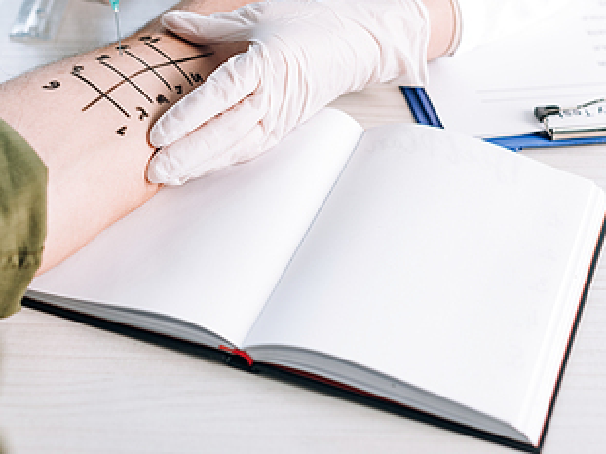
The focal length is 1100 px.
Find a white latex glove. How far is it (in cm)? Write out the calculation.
Location: (285, 73)
Edges: (151, 141), (421, 2)
Apparent size = √((421 - 151)² + (141 - 2)²) = 304 px
Physical size ≈ 18.8 cm
Depth = focal length · physical size / apparent size = 1100 · 18.8 / 304 = 68.0 cm
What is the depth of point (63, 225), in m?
0.593
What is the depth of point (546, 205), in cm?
61.5
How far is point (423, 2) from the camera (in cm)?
76.0
